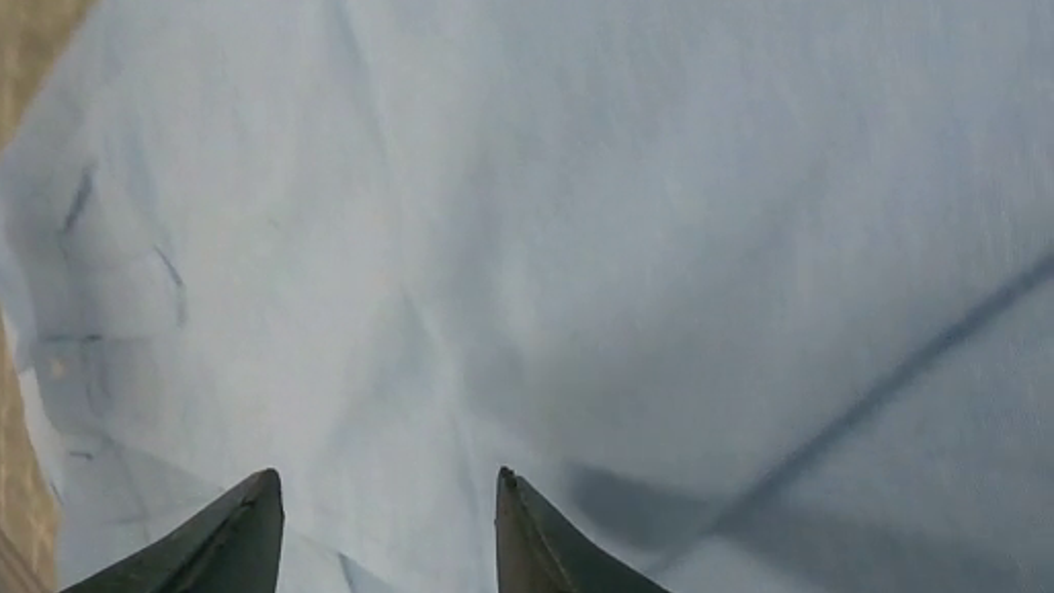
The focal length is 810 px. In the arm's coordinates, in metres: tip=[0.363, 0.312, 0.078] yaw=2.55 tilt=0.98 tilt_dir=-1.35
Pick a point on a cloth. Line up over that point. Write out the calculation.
Cloth: at (562, 171)
Going straight down, the gripper lands at: (525, 444)
Offset right in the picture ≈ 0.006 m
Offset up in the picture ≈ 0.058 m
Picture right, in the arm's axes = (cos(yaw), sin(yaw)) = (cos(2.55), sin(2.55)) = (-0.830, 0.558)
Picture up, in the arm's axes = (-sin(yaw), cos(yaw)) = (-0.558, -0.830)
Move = offset right × picture right + offset up × picture up = 0.006 × (-0.830, 0.558) + 0.058 × (-0.558, -0.830) = (-0.037, -0.045) m
New position = tip + move = (0.363, 0.312) + (-0.037, -0.045) = (0.326, 0.267) m
Distance to move = √((-0.037)² + (-0.045)²) = 0.058 m
Lined up before moving (within 0.02 m)? 0.058 ≥ 0.02, so no
